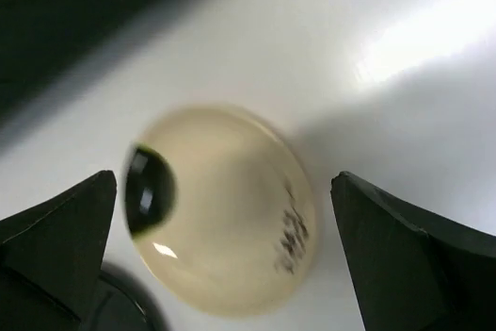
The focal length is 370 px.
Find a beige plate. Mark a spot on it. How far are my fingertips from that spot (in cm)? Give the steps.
Where the fingertips would meet: pixel (222, 177), depth ~ 14.9 cm
Beige plate: pixel (232, 251), depth ~ 27.0 cm
Ahead = object depth - fingertip depth = 27.0 - 14.9 = 12.1 cm
Right of the fingertips ~ 0.5 cm
Down from the fingertips ~ 7.2 cm
Straight-line distance = sqrt(ahead**2 + right**2 + down**2) = sqrt(12.1**2 + 0.5**2 + 7.2**2) = 14.1 cm
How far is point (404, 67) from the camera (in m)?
0.21
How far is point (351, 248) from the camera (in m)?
0.12
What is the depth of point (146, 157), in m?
0.29
